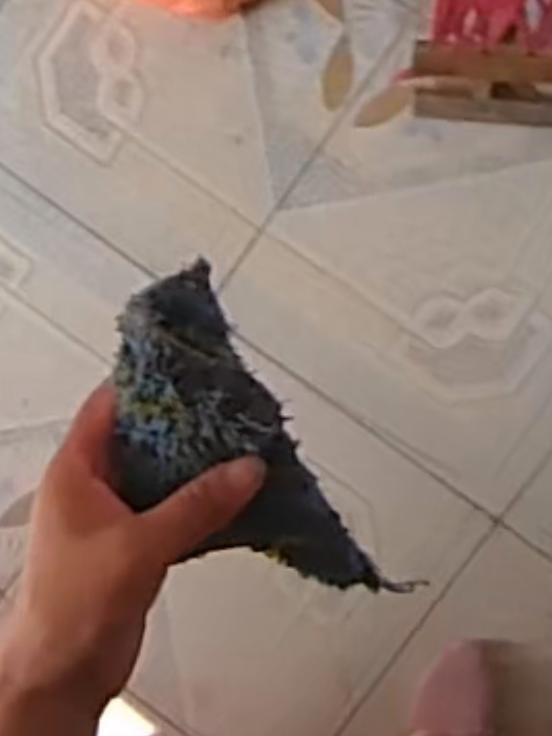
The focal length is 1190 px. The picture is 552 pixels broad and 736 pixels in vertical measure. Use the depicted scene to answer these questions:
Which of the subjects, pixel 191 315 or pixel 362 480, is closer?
pixel 191 315

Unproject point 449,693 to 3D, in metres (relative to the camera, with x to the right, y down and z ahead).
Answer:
(0.185, 0.347, 1.255)

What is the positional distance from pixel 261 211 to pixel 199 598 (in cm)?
43.4

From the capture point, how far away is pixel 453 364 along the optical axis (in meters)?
1.297

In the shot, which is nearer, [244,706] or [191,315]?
[191,315]

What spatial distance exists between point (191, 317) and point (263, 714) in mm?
929

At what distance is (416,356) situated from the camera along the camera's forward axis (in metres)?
1.301

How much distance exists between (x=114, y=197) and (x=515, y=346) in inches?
18.49

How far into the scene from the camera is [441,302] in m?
1.312

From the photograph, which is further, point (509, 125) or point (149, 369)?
point (509, 125)

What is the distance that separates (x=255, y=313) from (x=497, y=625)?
422 millimetres

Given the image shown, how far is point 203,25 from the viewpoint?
133.9 cm

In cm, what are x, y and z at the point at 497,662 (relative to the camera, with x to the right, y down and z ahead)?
(23.3, 31.1, 124.7)

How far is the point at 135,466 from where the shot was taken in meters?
0.457

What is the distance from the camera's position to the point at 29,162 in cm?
135.2

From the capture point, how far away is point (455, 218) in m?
1.324

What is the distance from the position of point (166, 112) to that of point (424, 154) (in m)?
0.289

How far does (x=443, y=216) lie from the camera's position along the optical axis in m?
1.325

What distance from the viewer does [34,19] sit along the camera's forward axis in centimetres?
136.0

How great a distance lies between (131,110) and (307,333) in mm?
320

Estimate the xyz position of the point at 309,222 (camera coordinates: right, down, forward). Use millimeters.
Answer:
(36, -158, 1331)
